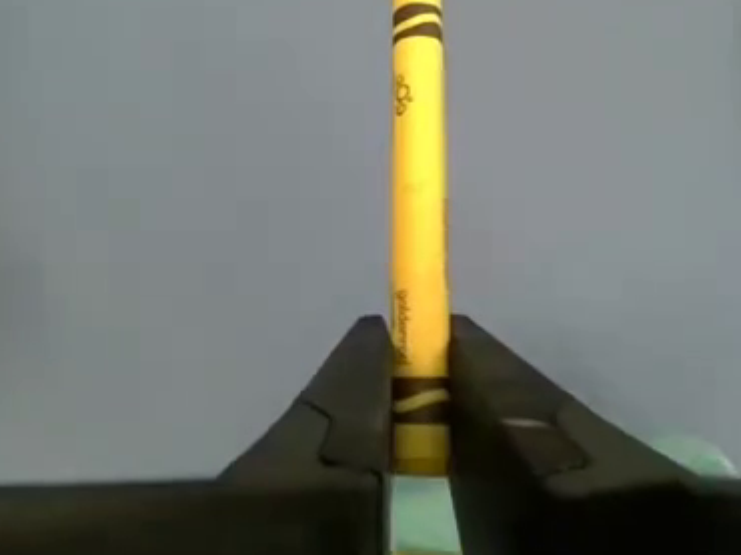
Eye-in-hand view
For the tool tip to get to the yellow crayon, move it 0.003 metres to the left, 0.029 metres up and 0.002 metres back.
